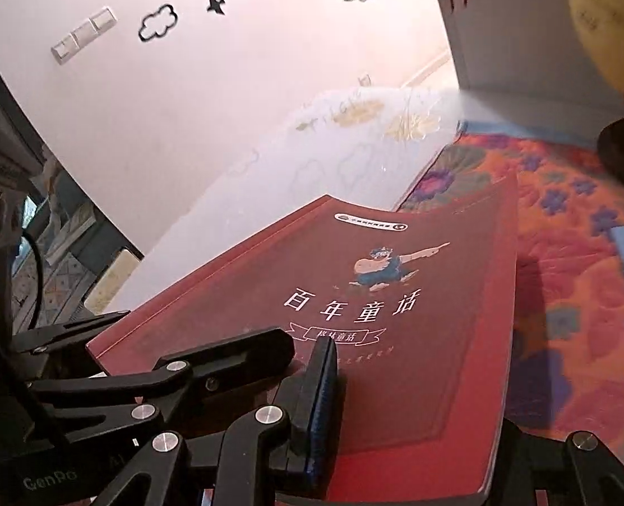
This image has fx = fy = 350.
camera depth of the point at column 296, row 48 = 145.5 cm
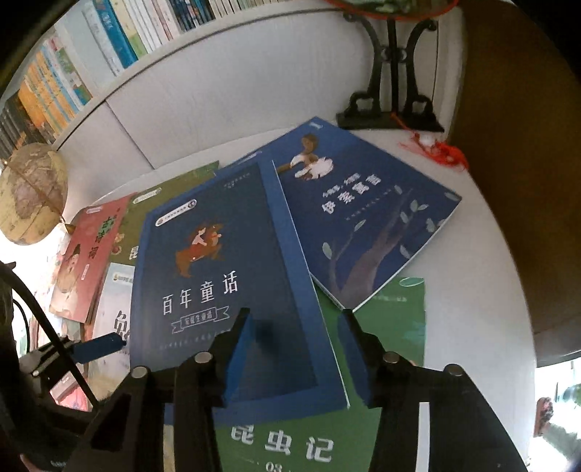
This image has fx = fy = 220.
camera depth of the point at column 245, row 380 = 11.4 cm
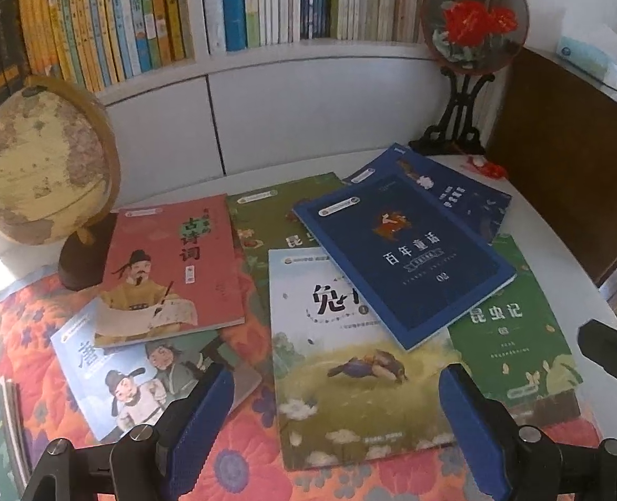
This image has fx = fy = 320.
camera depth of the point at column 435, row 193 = 43.8 cm
